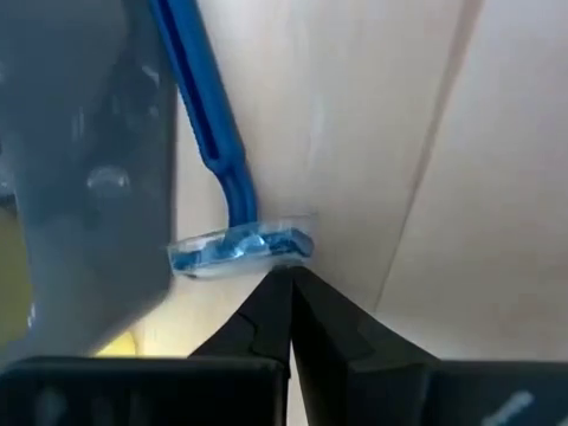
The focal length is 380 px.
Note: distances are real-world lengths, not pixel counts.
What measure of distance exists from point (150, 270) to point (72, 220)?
3.8cm

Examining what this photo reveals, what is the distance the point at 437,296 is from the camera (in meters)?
0.091

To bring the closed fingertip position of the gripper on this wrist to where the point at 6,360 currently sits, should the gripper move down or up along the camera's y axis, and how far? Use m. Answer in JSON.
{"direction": "down", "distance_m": 0.017}

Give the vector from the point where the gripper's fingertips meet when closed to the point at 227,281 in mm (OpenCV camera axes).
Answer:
(-21, 4, 17)

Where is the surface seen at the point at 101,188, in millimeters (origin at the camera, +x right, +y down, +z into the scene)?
(-50, -7, 101)

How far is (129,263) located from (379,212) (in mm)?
77

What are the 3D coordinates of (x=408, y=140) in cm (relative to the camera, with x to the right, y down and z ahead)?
(2.7, -1.6, 8.6)

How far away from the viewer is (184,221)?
0.132 m

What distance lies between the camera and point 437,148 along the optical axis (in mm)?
83

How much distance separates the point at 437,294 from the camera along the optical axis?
91 millimetres

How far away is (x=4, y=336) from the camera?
3.38 inches

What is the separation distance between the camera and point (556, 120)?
72mm

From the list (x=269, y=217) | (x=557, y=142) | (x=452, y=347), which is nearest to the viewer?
(x=557, y=142)

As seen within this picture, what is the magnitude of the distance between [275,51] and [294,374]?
9.5cm

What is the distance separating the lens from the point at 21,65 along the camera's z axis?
0.248ft

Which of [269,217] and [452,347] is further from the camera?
[269,217]

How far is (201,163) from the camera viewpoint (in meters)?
0.120

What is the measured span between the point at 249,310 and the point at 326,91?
0.179 ft

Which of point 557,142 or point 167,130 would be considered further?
point 167,130

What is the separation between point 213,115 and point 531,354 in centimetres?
9.3

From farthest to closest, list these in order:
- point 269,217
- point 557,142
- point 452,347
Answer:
point 269,217 → point 452,347 → point 557,142

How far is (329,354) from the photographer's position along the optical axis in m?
0.067

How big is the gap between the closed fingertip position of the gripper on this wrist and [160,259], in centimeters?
5.0

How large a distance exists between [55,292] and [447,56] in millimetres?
107

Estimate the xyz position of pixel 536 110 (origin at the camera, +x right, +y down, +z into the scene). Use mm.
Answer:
(46, -19, 73)

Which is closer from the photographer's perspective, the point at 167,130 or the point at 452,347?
the point at 452,347

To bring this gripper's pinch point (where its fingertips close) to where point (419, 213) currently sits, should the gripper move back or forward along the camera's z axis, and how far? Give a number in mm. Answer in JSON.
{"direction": "back", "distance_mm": 21}
